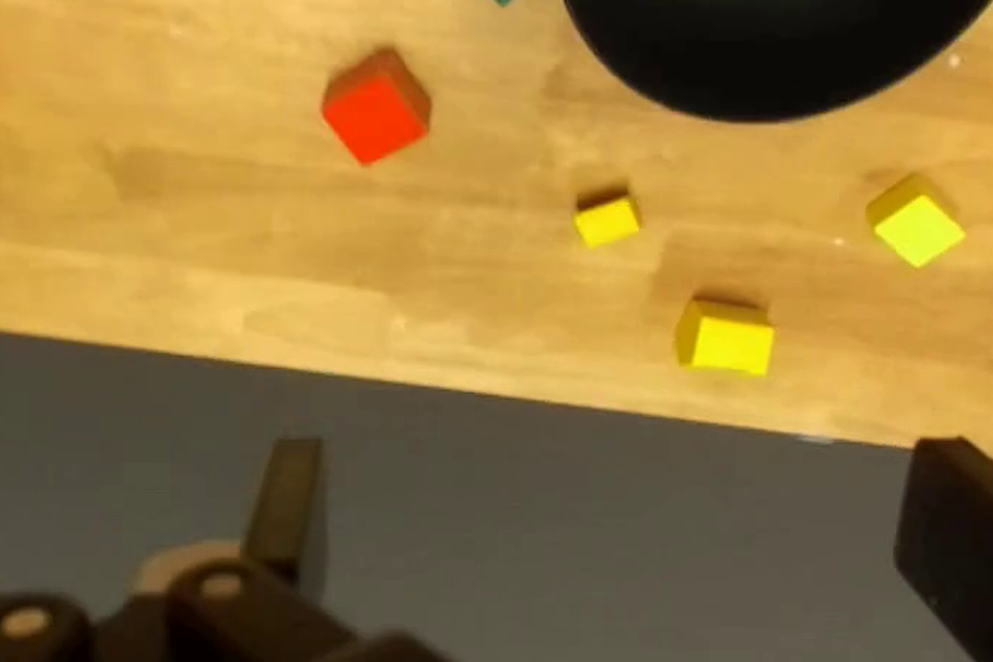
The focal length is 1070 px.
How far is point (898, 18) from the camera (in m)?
0.43
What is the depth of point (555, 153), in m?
0.53
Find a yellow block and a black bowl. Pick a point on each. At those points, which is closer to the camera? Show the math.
Yellow block: at (724, 341), depth ≈ 58.1 cm
Black bowl: at (778, 16), depth ≈ 45.6 cm
Compare the depths: 45.6 < 58.1
Closer to the camera: black bowl
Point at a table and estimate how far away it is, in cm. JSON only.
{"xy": [2, 177], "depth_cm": 56.6}
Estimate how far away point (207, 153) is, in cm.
54.7
